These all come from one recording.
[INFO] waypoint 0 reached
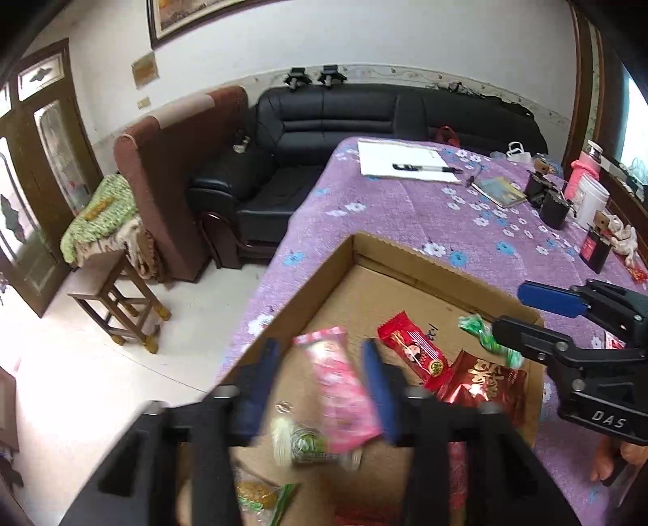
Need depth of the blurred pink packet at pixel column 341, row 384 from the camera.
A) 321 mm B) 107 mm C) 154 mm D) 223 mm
C) 154 mm
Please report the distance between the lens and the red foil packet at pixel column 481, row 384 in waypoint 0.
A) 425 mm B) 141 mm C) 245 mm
B) 141 mm
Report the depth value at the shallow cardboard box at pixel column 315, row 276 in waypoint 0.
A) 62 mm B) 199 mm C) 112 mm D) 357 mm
B) 199 mm
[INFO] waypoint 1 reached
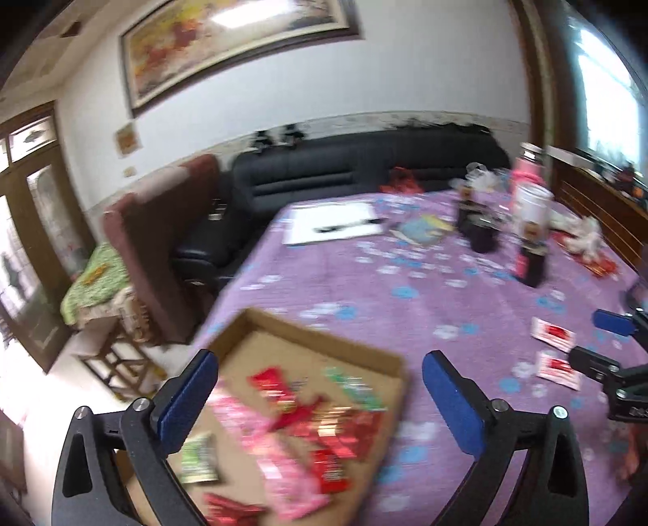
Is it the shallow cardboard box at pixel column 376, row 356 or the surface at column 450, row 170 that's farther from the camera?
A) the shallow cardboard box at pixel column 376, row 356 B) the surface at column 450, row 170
B) the surface at column 450, row 170
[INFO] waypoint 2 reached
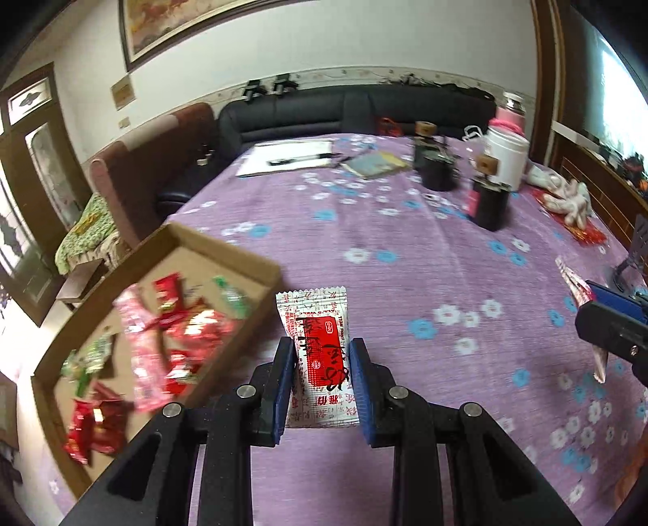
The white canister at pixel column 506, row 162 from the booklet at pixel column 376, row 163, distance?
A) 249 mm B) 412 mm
A) 249 mm
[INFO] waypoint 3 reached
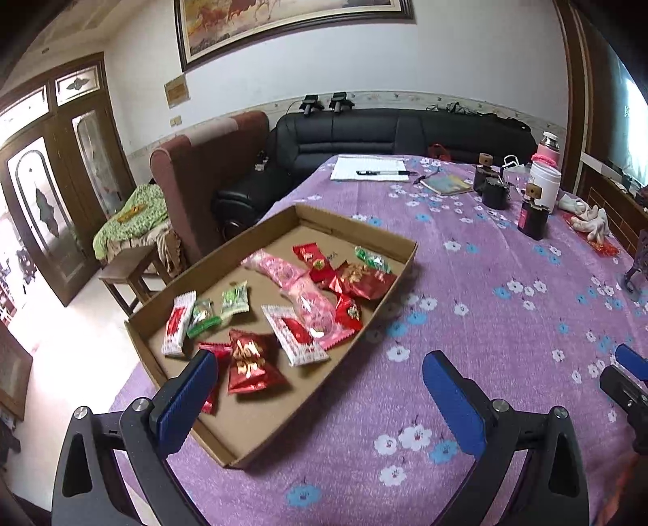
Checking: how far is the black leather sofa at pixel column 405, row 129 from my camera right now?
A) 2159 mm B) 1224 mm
B) 1224 mm
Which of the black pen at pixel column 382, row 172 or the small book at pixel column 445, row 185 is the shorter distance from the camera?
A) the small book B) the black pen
A) the small book
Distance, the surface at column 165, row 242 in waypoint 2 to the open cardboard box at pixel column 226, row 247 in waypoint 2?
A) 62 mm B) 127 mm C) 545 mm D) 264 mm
B) 127 mm
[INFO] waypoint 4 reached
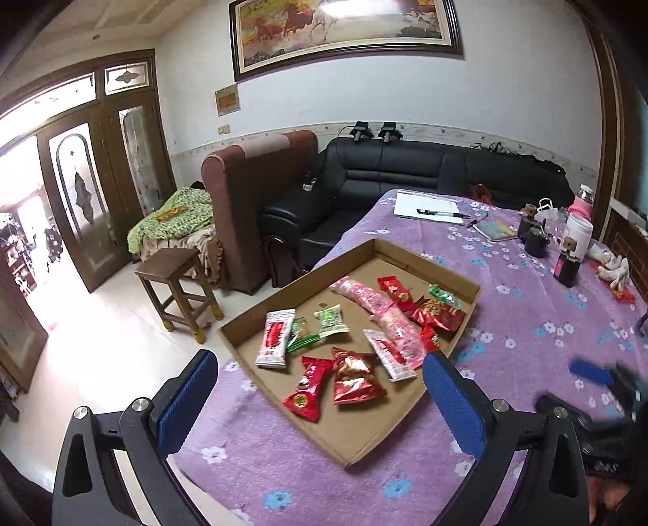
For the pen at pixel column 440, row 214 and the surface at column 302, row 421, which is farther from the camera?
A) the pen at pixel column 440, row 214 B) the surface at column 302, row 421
A) the pen at pixel column 440, row 214
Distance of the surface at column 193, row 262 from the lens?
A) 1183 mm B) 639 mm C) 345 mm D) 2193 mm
A) 1183 mm
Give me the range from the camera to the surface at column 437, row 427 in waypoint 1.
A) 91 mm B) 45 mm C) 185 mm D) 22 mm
C) 185 mm
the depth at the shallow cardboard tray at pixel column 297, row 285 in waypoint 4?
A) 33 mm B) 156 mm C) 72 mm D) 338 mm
D) 338 mm
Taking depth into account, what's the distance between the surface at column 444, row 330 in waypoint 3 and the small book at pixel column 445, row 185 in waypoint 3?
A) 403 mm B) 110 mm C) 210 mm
A) 403 mm
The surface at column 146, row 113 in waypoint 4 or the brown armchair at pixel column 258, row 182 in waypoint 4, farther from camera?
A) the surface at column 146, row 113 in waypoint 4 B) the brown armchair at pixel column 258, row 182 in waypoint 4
A) the surface at column 146, row 113 in waypoint 4
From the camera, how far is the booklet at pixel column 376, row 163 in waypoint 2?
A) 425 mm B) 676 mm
A) 425 mm
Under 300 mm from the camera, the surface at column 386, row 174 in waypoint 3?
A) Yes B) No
B) No
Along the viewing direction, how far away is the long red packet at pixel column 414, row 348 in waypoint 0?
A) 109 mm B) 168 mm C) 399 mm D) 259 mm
B) 168 mm
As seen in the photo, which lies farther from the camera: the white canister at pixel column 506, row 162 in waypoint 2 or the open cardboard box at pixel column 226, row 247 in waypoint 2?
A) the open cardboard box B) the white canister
B) the white canister
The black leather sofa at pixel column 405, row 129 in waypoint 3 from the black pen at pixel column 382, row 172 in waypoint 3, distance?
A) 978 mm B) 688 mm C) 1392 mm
A) 978 mm
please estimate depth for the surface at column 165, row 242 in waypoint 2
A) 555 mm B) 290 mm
B) 290 mm
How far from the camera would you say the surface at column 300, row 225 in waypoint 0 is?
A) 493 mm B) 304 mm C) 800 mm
B) 304 mm
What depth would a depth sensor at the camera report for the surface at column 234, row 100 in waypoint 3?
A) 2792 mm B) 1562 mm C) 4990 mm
B) 1562 mm
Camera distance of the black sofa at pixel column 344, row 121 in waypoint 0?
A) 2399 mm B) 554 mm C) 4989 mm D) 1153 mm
D) 1153 mm
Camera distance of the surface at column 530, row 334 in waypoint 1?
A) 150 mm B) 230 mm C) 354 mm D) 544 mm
B) 230 mm
